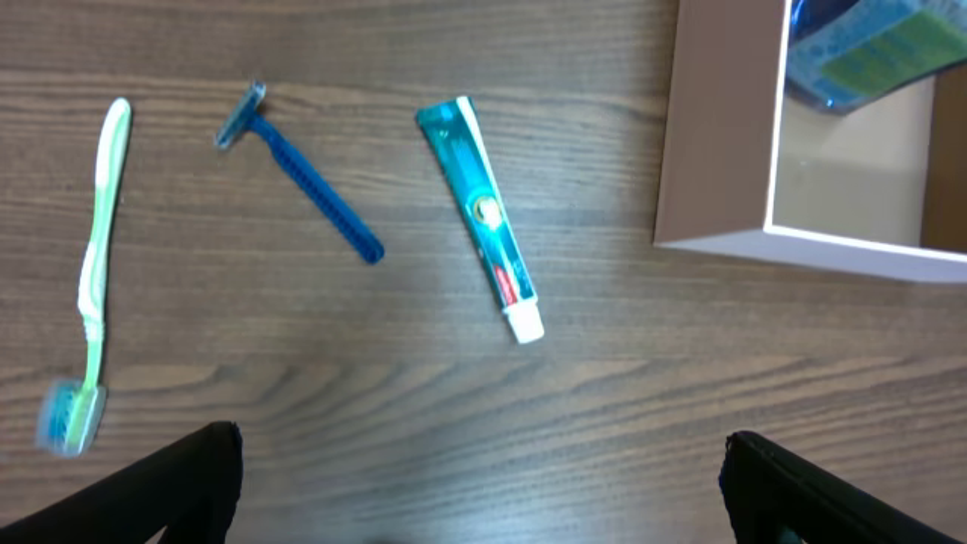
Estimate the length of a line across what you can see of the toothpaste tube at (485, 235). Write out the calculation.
Actual size ≈ 14.4 cm
Endpoints: (441, 105), (522, 342)
Size in the image = √((522 − 441)² + (342 − 105)²) = 250 px
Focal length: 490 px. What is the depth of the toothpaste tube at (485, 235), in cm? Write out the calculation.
Depth = focal length × actual size ÷ size in the image = 490 × 14.4 ÷ 250 = 28.2 cm
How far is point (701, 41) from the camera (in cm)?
27.5
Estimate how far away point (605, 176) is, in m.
0.299
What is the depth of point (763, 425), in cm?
30.7
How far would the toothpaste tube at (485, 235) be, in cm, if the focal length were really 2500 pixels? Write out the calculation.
Depth = focal length × actual size ÷ size in the image = 2500 × 14.4 ÷ 250 = 144.0 cm
